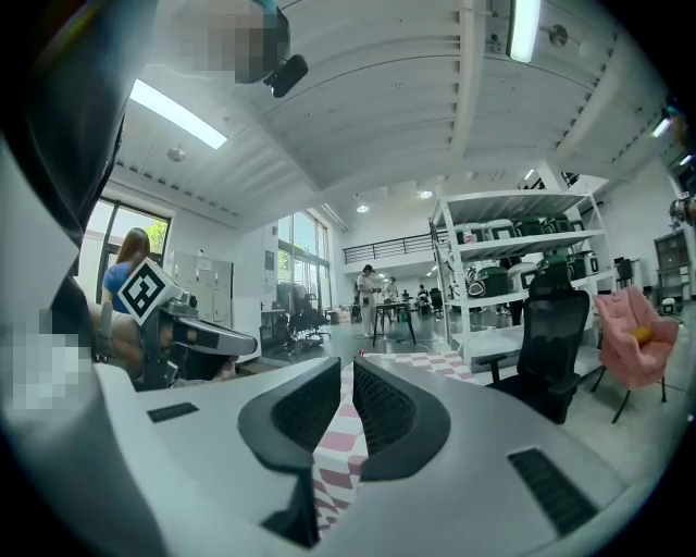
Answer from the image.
How far is the point at (198, 294) from where the picture was taken? Answer in a sentence. -> I'd estimate 177 cm.
How far is the point at (444, 301) from where the picture was taken? Answer in a sentence. -> I'd estimate 157 cm.
How far is the point at (405, 221) from where the picture was taken? Answer in a sentence. -> I'd estimate 574 cm.
How far is the point at (305, 163) from where the picture was taken? Answer in a sentence. -> I'd estimate 184 cm.
How far is the point at (220, 369) from where the picture was taken? Answer in a sentence. -> I'd estimate 19 cm.
